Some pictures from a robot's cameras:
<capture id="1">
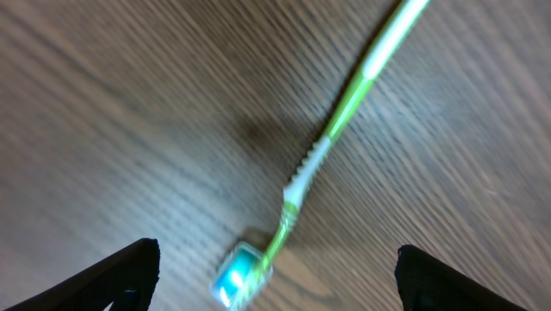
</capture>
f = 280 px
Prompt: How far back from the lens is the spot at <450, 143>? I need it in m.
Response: 0.139 metres

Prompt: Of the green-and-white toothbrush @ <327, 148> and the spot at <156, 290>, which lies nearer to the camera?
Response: The green-and-white toothbrush @ <327, 148>

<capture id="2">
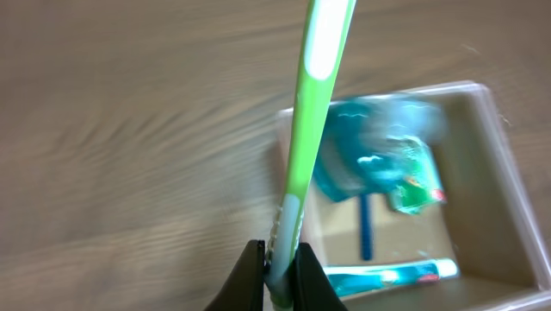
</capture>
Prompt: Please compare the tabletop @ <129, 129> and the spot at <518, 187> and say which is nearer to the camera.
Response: The spot at <518, 187>

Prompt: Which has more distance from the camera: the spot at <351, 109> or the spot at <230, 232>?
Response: The spot at <230, 232>

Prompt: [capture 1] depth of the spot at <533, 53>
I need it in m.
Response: 0.127 metres

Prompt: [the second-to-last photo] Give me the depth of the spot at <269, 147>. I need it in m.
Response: 0.140 metres

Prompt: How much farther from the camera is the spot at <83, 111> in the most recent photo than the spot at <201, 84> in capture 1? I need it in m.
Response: 0.176 metres

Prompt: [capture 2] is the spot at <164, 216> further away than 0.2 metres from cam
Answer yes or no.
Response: Yes

